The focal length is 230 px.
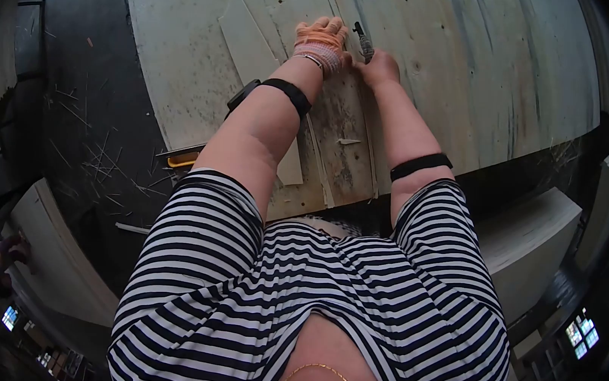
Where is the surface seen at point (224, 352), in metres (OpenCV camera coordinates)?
(-0.052, 0.112, 0.125)

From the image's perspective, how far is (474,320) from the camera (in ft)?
0.459

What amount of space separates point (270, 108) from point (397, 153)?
0.610 ft

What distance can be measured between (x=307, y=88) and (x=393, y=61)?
0.688 feet

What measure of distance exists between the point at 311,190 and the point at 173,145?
0.361 metres

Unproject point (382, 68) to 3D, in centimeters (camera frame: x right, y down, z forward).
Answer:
(14.3, -21.8, 36.3)

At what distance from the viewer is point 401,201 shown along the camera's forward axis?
311 millimetres

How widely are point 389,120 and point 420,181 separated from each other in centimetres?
11.4

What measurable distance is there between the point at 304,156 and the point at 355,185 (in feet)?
0.463

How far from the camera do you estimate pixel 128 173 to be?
1233mm

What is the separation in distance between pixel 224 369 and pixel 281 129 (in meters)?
0.257

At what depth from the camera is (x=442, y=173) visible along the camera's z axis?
0.273 m

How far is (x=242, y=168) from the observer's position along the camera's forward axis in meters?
0.234

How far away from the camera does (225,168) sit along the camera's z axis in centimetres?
22.8

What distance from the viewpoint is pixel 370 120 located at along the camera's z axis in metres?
0.494

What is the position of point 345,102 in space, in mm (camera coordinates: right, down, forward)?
(90, -188, 473)

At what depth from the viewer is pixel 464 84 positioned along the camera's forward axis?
0.446m

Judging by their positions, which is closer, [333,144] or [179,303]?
[179,303]

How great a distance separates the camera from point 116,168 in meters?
1.209
